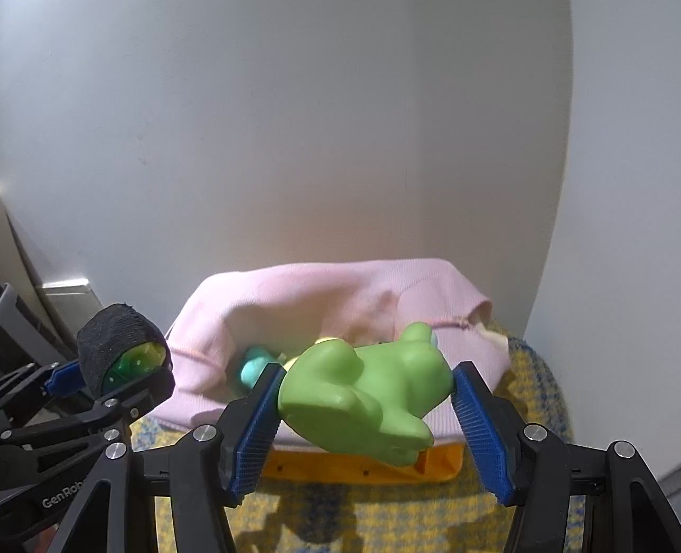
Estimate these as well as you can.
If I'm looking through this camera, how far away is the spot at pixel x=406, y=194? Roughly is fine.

37 cm

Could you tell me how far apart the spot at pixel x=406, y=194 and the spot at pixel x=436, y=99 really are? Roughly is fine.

12 cm

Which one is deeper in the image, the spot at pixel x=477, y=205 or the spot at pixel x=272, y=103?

the spot at pixel x=477, y=205

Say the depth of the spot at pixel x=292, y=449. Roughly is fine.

21 cm

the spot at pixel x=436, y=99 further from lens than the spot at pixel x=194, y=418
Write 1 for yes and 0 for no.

1

